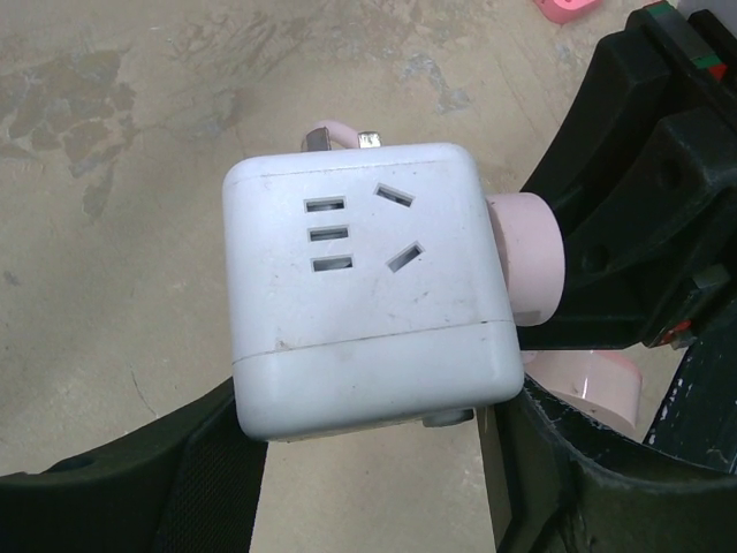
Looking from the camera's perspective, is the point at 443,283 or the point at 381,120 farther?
the point at 381,120

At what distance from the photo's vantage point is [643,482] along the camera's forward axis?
0.195 ft

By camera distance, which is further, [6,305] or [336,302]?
[6,305]

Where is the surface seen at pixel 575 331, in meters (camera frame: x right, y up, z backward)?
(0.070, -0.019, -0.162)

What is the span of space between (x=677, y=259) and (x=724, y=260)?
0.057 ft

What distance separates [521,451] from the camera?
10.5cm

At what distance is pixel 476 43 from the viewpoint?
1.249ft

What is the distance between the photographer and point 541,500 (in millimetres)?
93

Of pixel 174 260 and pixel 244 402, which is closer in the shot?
pixel 244 402

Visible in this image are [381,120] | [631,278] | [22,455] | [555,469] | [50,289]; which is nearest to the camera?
[555,469]

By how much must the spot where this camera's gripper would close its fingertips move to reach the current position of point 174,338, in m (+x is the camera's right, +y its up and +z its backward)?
(-0.117, -0.010, -0.147)

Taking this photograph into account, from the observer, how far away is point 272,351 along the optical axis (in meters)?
0.09

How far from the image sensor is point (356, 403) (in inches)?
3.59

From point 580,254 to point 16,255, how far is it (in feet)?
1.00

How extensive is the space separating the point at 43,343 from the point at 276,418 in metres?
0.25

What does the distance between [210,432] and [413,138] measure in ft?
0.96

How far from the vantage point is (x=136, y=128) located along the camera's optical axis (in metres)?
0.33

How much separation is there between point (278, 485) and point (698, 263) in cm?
24.1

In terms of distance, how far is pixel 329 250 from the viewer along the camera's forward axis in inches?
3.92

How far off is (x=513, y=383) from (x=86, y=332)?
27.0 centimetres

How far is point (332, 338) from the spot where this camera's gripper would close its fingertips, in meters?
0.06

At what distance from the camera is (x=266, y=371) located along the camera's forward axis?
0.09 m

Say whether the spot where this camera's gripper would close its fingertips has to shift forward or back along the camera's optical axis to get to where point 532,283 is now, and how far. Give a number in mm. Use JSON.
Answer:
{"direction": "back", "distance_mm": 33}

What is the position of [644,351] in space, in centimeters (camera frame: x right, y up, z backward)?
(19.5, -5.3, -33.1)

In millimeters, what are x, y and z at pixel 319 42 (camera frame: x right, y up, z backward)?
(-35, 169, -362)

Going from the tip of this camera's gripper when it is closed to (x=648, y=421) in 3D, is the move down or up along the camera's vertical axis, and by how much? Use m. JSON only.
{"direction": "down", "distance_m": 0.073}

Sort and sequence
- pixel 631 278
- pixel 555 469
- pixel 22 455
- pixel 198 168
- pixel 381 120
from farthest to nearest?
pixel 381 120
pixel 198 168
pixel 22 455
pixel 631 278
pixel 555 469
